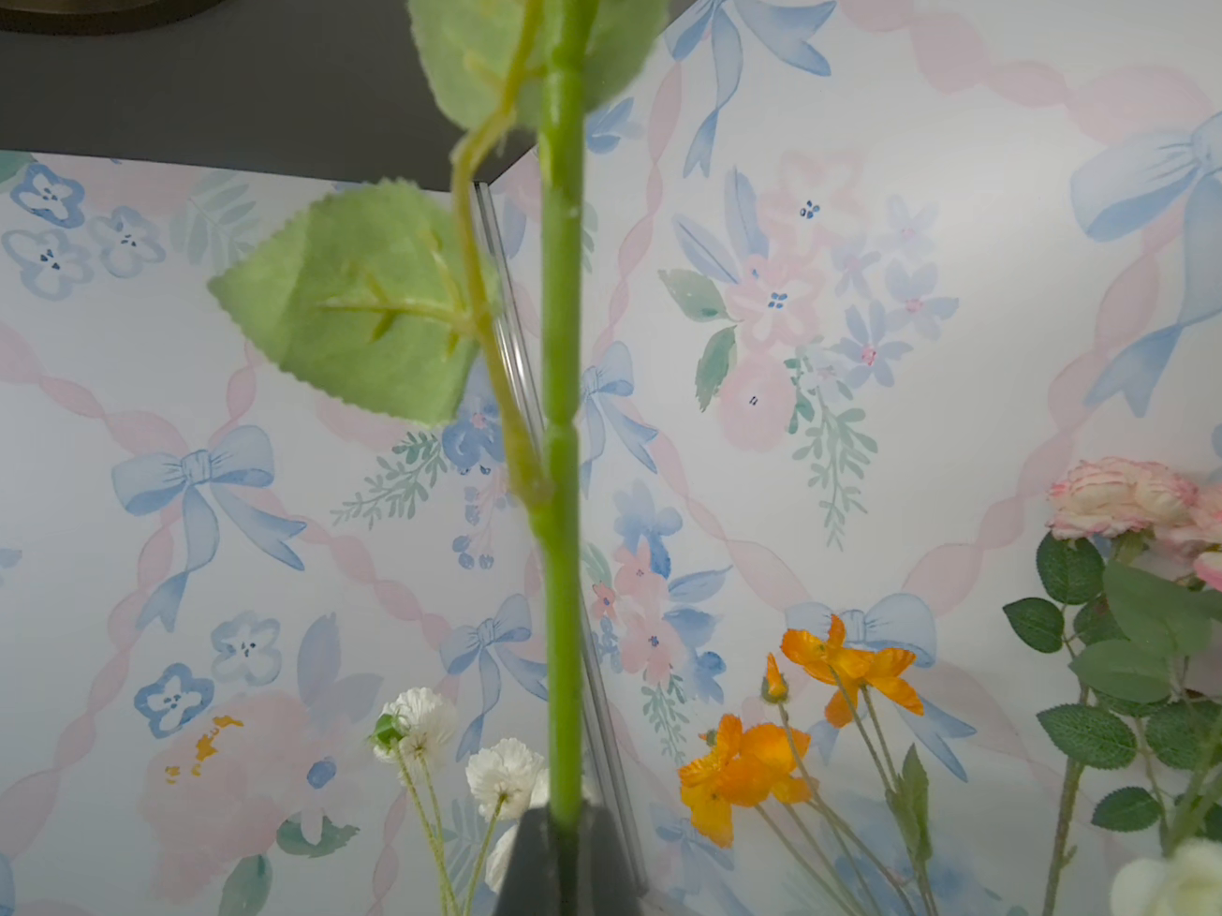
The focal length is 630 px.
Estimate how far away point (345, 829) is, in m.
0.692
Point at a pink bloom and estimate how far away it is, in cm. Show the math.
Pixel: (1116, 494)
Endpoints: (1119, 458), (1125, 531)
Apparent span = sqrt((1125 - 1119)**2 + (531 - 458)**2) = 73 px
Physical span ~ 4.2 cm
Depth = focal length * physical span / apparent span = 630 * 4.2 / 73 = 36.2 cm
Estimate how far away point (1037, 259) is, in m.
0.429
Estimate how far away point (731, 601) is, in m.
0.692
